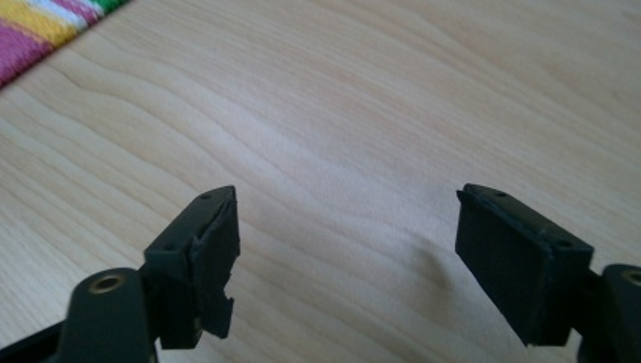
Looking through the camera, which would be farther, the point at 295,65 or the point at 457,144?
the point at 295,65

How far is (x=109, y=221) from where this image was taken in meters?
0.126

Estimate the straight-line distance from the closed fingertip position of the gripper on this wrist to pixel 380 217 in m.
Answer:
0.020

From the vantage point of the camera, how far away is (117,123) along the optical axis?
14.6cm

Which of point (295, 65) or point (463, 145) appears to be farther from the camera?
point (295, 65)

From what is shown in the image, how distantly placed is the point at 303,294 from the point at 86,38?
0.172 metres

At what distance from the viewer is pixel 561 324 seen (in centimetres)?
6.5

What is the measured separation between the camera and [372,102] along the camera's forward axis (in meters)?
0.148

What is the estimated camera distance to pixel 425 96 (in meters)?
0.149

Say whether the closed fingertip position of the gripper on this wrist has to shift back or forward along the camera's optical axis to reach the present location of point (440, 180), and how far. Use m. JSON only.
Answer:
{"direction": "forward", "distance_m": 0.018}

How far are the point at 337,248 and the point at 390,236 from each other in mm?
20

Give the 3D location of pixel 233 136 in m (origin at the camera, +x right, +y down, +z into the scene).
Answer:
(-0.037, -0.019, 0.141)

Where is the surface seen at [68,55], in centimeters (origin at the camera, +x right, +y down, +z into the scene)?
(-12.7, -6.4, 16.5)

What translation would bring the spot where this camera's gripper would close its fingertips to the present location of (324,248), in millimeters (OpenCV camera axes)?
(-7, 18, 7)

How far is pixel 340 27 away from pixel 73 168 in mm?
140

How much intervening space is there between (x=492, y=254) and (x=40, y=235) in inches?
6.10

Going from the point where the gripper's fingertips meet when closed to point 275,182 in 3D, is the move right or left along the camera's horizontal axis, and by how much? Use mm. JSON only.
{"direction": "left", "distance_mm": 26}

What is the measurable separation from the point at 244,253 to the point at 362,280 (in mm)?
43

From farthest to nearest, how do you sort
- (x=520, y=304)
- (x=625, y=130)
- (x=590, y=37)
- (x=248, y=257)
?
1. (x=590, y=37)
2. (x=625, y=130)
3. (x=248, y=257)
4. (x=520, y=304)

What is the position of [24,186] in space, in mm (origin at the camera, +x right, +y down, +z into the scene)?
(-120, 2, 133)

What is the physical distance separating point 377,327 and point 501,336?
40 mm

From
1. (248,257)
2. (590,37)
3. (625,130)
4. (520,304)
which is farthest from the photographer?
(590,37)

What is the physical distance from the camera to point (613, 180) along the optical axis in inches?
5.12

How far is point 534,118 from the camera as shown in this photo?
0.143 m

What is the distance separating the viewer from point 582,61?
0.157 meters

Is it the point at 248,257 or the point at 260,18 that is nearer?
the point at 248,257

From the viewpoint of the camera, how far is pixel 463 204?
3.63 inches
